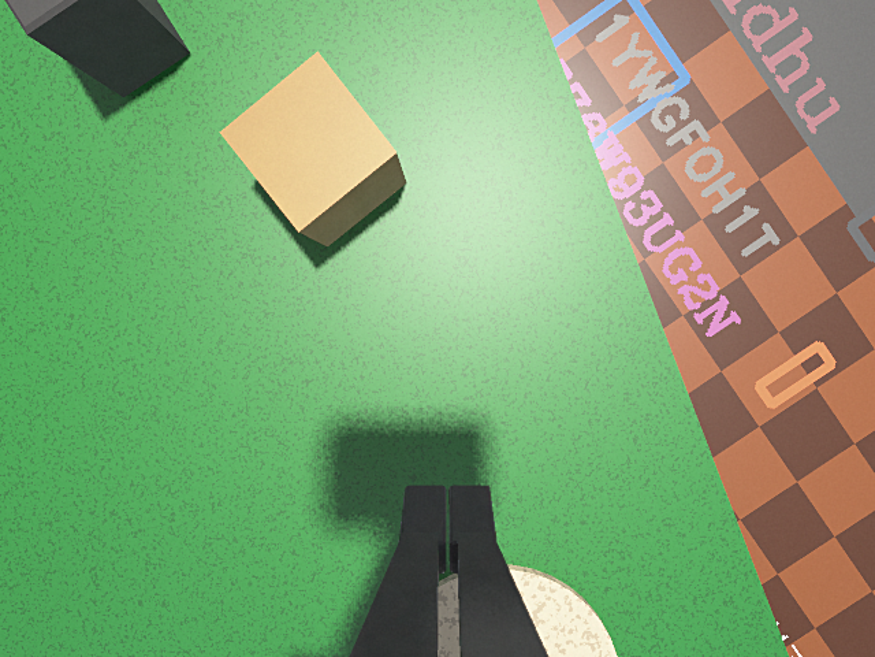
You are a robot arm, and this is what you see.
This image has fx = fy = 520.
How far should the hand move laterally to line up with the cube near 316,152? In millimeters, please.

left by 40 millimeters

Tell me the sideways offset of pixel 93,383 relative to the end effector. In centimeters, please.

left by 13.6 centimeters

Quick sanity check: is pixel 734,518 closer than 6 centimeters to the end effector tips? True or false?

false

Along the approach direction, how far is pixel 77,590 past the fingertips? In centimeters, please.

around 5.3 centimeters

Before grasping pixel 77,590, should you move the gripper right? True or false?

false

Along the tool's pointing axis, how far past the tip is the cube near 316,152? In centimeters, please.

around 6.3 centimeters

